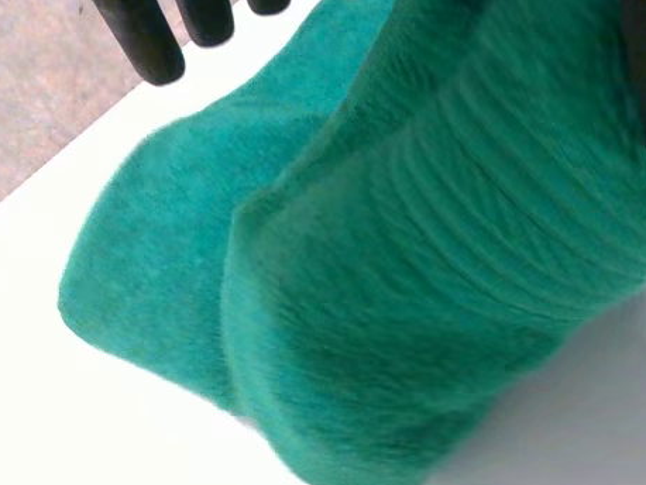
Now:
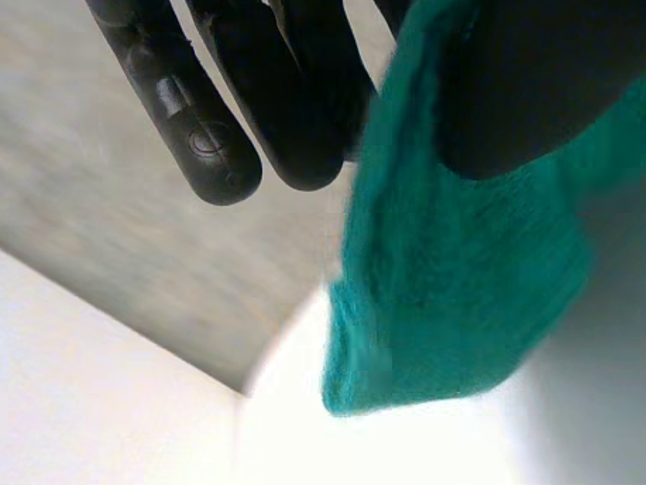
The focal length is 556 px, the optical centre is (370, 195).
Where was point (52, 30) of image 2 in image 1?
out of view
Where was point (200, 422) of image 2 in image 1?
out of view
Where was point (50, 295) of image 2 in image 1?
out of view
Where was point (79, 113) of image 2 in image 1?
out of view
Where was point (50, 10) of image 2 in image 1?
out of view
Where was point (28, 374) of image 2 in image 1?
out of view
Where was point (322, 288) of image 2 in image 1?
[19, 190]
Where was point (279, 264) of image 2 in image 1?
out of view
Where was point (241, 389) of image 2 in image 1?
out of view
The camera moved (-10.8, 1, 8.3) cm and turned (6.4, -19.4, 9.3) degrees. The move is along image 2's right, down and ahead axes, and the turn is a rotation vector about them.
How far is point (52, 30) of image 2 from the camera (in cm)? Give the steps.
In image 1: out of view, so can't triangulate
Depth by eye ~ 54.4 cm
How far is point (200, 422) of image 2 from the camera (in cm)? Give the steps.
In image 1: out of view, so can't triangulate
Depth by eye ~ 55.2 cm
